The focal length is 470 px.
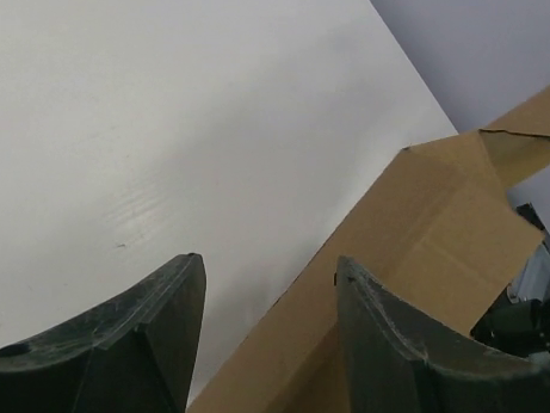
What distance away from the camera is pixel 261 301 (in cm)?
39.1

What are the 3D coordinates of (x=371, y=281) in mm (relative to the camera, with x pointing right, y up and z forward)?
(24, -18, 113)

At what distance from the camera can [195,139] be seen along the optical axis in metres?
0.415

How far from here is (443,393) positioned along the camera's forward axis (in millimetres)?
47

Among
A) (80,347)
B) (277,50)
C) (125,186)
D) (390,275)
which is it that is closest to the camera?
(80,347)

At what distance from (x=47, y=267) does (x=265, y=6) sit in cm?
40.1

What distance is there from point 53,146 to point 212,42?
8.35 inches

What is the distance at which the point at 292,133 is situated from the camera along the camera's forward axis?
19.69 inches

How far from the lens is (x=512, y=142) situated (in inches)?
13.55

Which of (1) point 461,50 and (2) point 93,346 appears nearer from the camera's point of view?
(2) point 93,346

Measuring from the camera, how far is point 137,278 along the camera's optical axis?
33.4 centimetres

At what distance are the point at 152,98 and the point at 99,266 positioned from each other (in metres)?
0.158

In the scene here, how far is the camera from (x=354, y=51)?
648 mm

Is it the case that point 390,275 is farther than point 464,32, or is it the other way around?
point 464,32

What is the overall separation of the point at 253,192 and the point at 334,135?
15.8cm

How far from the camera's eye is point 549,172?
2.455 ft

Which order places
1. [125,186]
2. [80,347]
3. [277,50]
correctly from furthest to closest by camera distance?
1. [277,50]
2. [125,186]
3. [80,347]

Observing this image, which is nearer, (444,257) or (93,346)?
(93,346)

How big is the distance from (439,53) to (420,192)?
0.686m

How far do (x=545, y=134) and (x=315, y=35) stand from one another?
1.171ft

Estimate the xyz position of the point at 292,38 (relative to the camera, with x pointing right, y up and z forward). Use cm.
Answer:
(2.2, 20.3, 56.7)

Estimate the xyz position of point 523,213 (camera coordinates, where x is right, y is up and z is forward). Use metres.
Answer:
(0.427, -0.011, 0.792)

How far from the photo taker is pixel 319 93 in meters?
0.556
